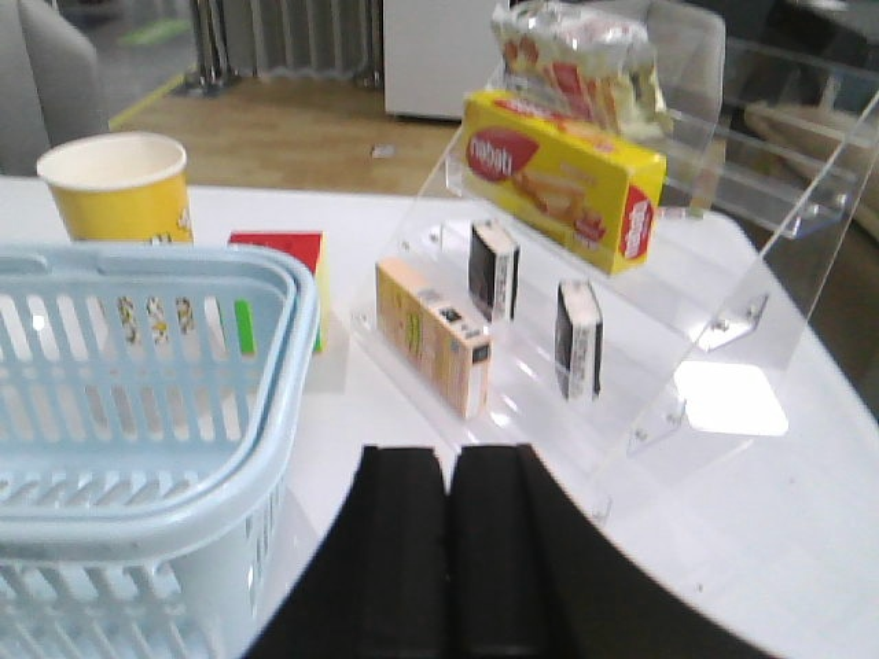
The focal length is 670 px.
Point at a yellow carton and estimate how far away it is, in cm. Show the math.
Position in the image: (574, 181)
Endpoints: (535, 228), (581, 121)
Apparent span = √((581 - 535)² + (228 - 121)²) = 116 px
True span ≈ 8.9 cm
Depth = focal length × true span / apparent span = 670 × 8.9 / 116 = 51.4 cm
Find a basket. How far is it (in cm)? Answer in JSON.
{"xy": [154, 363], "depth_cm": 47.4}
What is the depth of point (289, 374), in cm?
34.2
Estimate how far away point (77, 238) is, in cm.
58.6
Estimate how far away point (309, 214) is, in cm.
88.8
